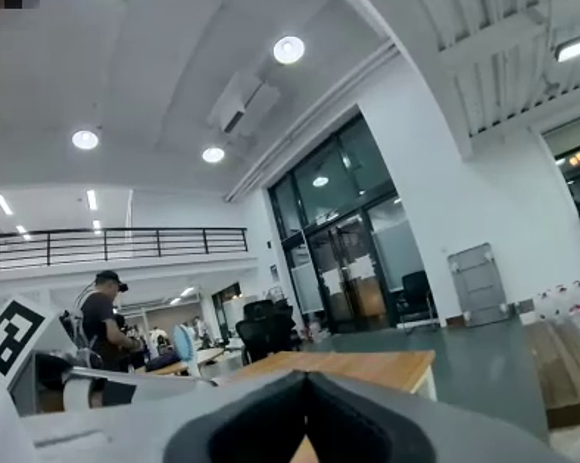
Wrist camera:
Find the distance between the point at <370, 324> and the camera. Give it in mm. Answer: approximately 4179 millimetres
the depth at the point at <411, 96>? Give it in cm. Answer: approximately 332.5 centimetres
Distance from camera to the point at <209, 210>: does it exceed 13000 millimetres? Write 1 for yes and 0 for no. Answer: 0
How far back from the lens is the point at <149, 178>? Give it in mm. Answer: approximately 5519 millimetres
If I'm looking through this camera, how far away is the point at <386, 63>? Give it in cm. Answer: approximately 361.9 centimetres
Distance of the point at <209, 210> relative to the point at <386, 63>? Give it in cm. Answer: approximately 591.9 centimetres
